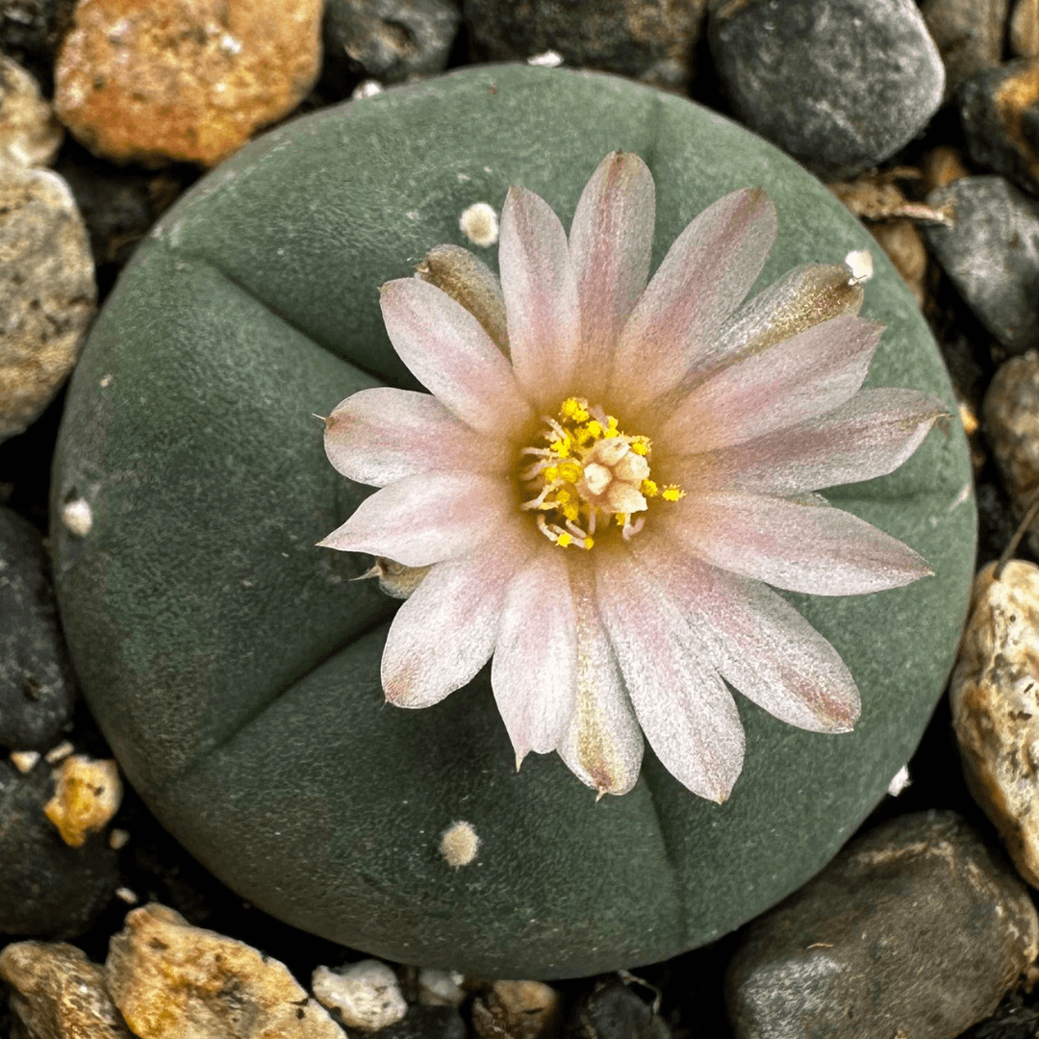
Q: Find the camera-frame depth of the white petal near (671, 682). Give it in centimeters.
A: 9.9 centimetres
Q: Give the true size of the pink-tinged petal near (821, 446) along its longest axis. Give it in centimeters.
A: 1.5 centimetres
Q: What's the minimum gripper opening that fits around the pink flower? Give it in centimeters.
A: 3.3 centimetres
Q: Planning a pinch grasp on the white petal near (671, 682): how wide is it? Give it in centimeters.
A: 0.5 centimetres
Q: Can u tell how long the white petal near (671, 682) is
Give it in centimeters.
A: 1.4 centimetres
